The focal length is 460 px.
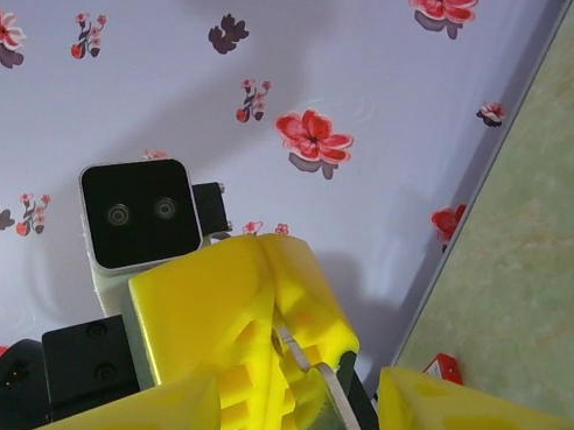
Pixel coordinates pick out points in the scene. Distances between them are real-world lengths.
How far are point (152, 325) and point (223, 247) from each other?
0.076 ft

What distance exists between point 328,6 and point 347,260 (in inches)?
14.72

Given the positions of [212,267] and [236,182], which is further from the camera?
[236,182]

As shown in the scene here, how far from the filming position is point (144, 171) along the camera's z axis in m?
0.18

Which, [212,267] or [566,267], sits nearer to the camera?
[212,267]

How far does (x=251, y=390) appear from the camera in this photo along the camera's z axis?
0.10 m

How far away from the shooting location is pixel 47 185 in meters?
0.65

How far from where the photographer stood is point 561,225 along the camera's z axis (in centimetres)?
42.3

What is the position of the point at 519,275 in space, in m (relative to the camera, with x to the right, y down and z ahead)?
(0.233, 0.061, 0.450)

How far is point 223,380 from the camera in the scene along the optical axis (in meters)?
0.10

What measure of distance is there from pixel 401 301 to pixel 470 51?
0.39m

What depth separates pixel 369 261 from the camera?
69.8 centimetres

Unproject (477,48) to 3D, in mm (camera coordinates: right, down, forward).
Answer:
(285, -249, 672)

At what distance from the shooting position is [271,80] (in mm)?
658

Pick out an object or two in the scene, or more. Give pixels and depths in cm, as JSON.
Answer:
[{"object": "key", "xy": [324, 429], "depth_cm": 9.2}]

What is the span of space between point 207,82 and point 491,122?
0.43m

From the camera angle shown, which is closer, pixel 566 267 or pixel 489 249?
pixel 566 267

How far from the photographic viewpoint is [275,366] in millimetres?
104
